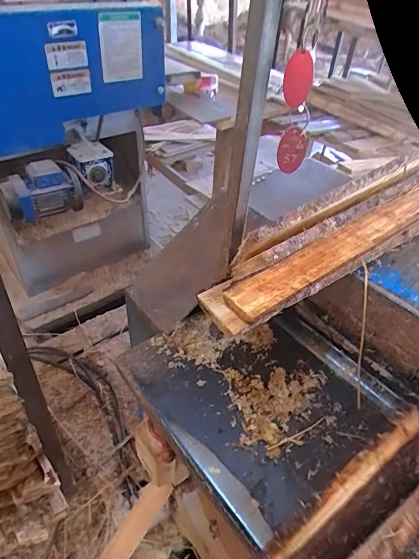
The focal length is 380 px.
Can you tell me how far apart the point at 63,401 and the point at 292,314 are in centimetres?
108.4

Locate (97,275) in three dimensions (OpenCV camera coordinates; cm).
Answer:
(-50.1, -1.6, 171.3)

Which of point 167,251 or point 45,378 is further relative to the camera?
point 45,378

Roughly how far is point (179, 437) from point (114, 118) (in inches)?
43.89

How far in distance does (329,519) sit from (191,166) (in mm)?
2369

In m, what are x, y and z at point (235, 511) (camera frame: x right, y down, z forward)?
(0.027, 0.240, 0.397)

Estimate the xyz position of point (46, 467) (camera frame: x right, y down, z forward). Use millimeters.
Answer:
(-356, 412, 839)

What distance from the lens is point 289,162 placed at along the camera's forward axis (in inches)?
15.86

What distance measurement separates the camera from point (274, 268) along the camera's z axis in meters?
0.458

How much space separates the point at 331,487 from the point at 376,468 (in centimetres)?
5.5

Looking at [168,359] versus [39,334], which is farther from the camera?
[39,334]

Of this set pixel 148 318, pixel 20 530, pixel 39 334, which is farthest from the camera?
pixel 39 334

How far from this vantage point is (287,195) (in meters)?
0.668

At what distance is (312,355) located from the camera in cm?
55.1

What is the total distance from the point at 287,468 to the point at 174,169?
220.7 centimetres

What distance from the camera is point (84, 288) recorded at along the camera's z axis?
66.33 inches

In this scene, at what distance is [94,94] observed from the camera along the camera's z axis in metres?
1.138

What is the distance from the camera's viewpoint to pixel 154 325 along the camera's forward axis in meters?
0.582

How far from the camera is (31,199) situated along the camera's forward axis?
1.210m

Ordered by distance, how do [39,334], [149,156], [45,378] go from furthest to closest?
1. [149,156]
2. [39,334]
3. [45,378]

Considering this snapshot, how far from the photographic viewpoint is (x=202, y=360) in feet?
1.756

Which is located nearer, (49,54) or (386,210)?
(386,210)

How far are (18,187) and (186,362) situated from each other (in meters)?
0.950
